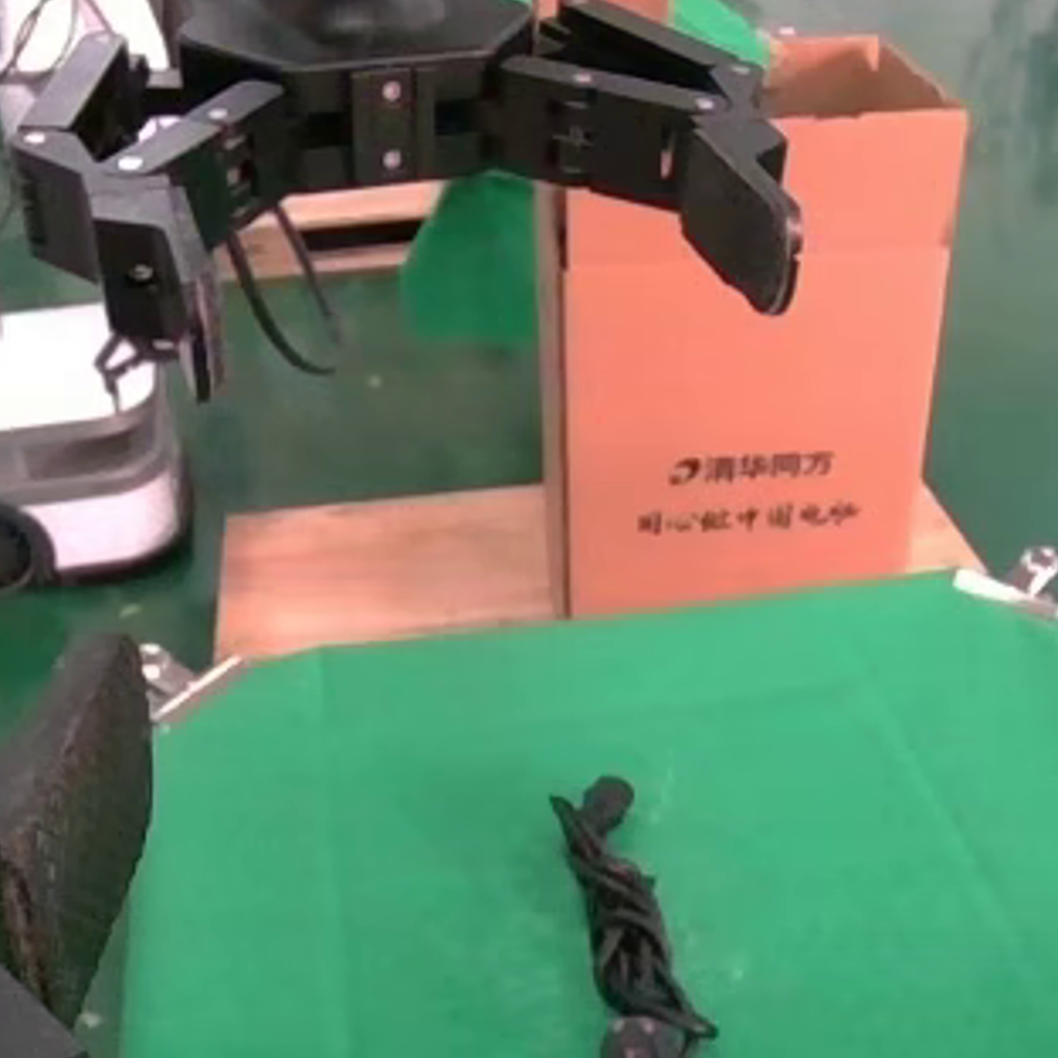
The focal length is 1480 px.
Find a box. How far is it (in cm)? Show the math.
Position in the image: (730, 415)
Opposite edges: (544, 332), (941, 315)
Apparent size = √((941 − 544)² + (332 − 315)²) = 397 px
Actual size ≈ 38.3 cm
Distance = focal length × actual size / apparent size = 1480 × 38.3 / 397 = 142.8 cm
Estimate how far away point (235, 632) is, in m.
1.90
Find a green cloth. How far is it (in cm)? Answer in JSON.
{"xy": [839, 730], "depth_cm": 85.3}
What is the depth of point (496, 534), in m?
2.06
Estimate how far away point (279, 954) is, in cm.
72.7
